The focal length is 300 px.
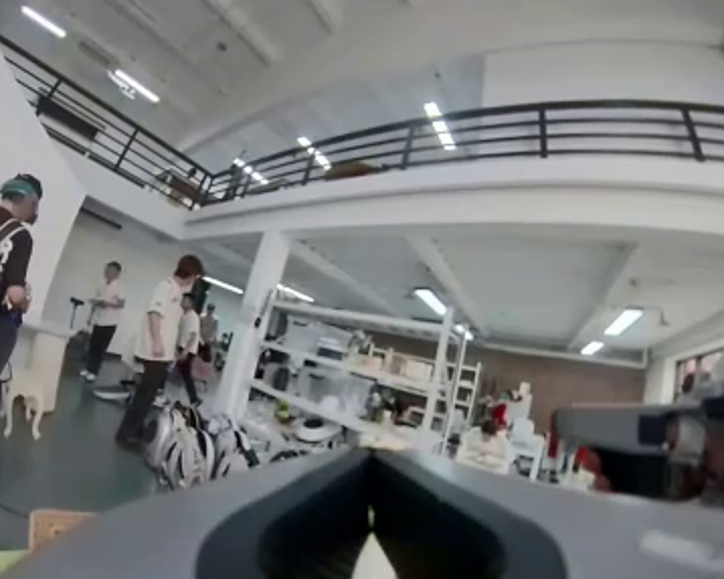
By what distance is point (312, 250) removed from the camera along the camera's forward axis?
14.816 ft

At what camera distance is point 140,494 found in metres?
1.522

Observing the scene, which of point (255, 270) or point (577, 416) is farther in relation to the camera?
point (255, 270)

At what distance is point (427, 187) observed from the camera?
2.390 m

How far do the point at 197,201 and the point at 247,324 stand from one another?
3058 mm

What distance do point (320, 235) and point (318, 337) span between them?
1121 mm

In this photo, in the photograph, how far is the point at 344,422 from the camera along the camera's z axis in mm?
2293

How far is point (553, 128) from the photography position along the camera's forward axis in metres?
2.387

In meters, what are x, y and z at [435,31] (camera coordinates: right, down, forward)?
(1.010, -3.579, 3.463)

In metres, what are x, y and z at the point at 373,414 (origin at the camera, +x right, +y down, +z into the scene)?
(0.093, 1.040, 2.424)

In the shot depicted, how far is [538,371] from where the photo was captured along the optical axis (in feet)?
21.472

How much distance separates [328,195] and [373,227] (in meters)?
0.598

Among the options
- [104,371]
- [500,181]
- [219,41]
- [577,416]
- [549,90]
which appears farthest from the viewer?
[219,41]

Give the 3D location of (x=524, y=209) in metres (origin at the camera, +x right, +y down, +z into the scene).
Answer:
(1.177, -0.587, 2.031)

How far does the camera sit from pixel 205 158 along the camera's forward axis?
288.36 inches

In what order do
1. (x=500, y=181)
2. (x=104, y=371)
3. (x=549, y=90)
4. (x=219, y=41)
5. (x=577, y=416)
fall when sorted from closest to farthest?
(x=577, y=416), (x=500, y=181), (x=549, y=90), (x=104, y=371), (x=219, y=41)

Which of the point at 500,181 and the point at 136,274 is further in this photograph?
the point at 136,274

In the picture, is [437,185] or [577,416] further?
[437,185]

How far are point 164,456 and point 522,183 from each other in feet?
10.675

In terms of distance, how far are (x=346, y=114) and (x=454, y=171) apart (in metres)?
4.789

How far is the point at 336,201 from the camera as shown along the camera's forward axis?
2.941 m

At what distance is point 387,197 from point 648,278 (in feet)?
10.317

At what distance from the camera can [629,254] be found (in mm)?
2069
